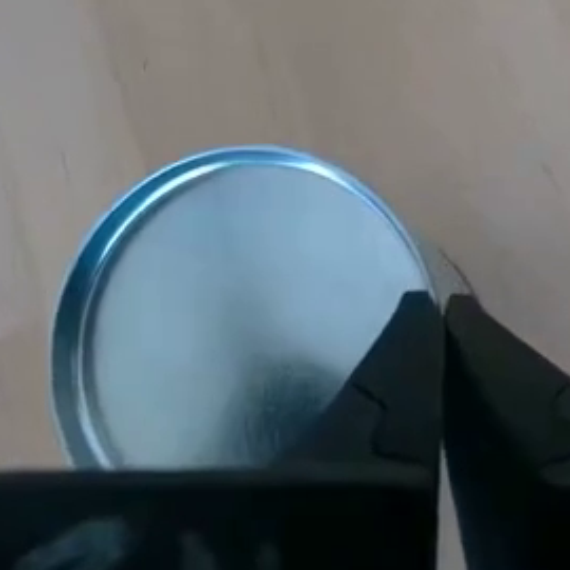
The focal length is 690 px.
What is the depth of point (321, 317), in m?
0.117
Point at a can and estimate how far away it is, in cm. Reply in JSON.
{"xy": [248, 264], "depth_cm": 12.0}
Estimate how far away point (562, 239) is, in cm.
19.3
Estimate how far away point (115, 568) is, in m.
0.035
